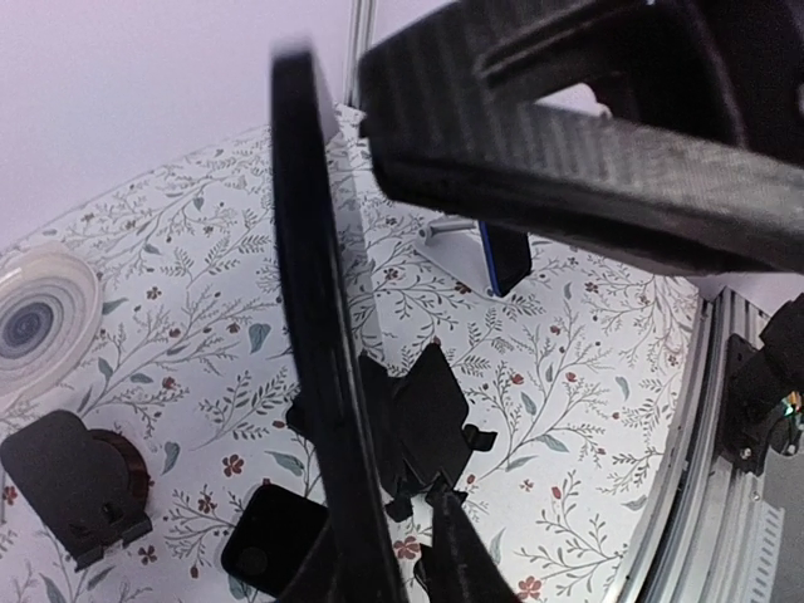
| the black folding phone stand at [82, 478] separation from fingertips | 23.4 centimeters |
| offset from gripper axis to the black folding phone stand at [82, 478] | left: 19.9 centimeters; down: 10.3 centimeters |
